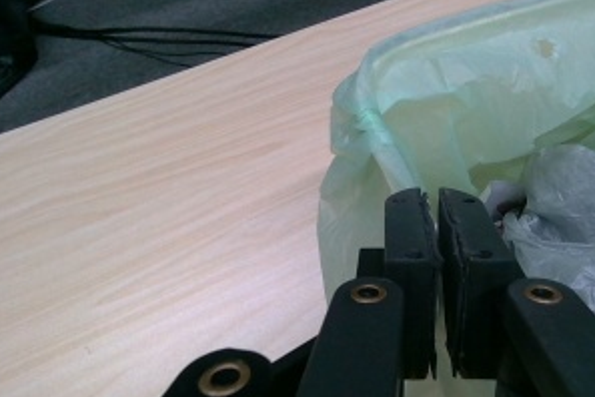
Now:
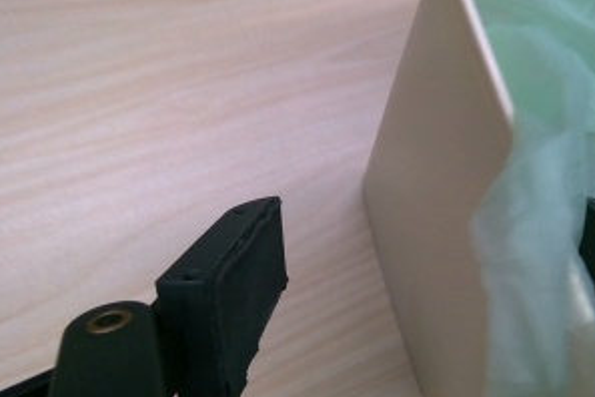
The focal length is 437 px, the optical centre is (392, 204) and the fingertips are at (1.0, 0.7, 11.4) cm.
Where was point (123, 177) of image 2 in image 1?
[211, 291]
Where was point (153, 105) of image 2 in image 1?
[231, 234]
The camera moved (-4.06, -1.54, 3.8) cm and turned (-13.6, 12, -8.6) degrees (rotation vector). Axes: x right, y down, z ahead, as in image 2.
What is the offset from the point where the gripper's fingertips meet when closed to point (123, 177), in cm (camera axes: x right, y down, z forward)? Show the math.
Match in image 1: (211, 291)
Lens distortion: small
With the camera's turn undone = (211, 291) rotated by (13.6, -12, 8.6) degrees = (90, 152)
Disparity in x = 90 - 123 = -33 px
Pixels from centre = 90 - 392 = -302 px
Depth = (focal length · move right - pixels from centre · move ahead) / disparity = (437 · (-4.06) - (-302) · 3.8) / (-33) = (-1774.22 - (-1147.6)) / (-33) = -626.62 / (-33) = 19.0 cm
Right of the camera = (x - centre x) · depth / focal length = (123 - 392) · 19.0 / 437 = -11.7 cm
Down from the camera = (y - centre y) · depth / focal length = (177 - 204) · 19.0 / 437 = -1.2 cm
Offset = (right, down, depth) - fingertips = (-11.7, -1.2, 19.0) - (1.0, 0.7, 11.4) = (-12.7, -1.9, 7.6) cm
Between the fingers? no
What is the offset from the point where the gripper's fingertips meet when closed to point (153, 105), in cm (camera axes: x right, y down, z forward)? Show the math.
Match in image 1: (231, 234)
Lens distortion: small
With the camera's turn undone = (231, 234) rotated by (13.6, -12, 8.6) degrees = (117, 92)
Disparity in x = 117 - 153 = -36 px
Pixels from centre = 117 - 392 = -275 px
Depth = (focal length · move right - pixels from centre · move ahead) / disparity = (437 · (-4.06) - (-275) · 3.8) / (-36) = (-1774.22 - (-1045)) / (-36) = -729.22 / (-36) = 20.3 cm
Right of the camera = (x - centre x) · depth / focal length = (153 - 392) · 20.3 / 437 = -11.1 cm
Down from the camera = (y - centre y) · depth / focal length = (105 - 204) · 20.3 / 437 = -4.6 cm
Offset = (right, down, depth) - fingertips = (-11.1, -4.6, 20.3) - (1.0, 0.7, 11.4) = (-12.1, -5.3, 8.9) cm
Between the fingers? no
